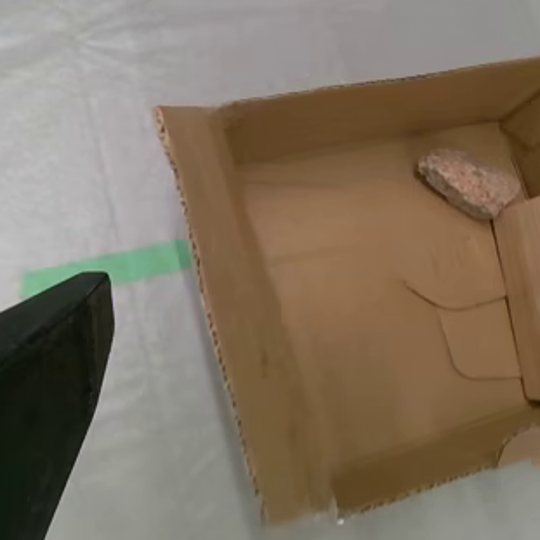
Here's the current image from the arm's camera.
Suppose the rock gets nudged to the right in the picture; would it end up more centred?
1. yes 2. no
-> 2.
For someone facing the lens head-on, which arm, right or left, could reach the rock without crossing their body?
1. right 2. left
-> 2.
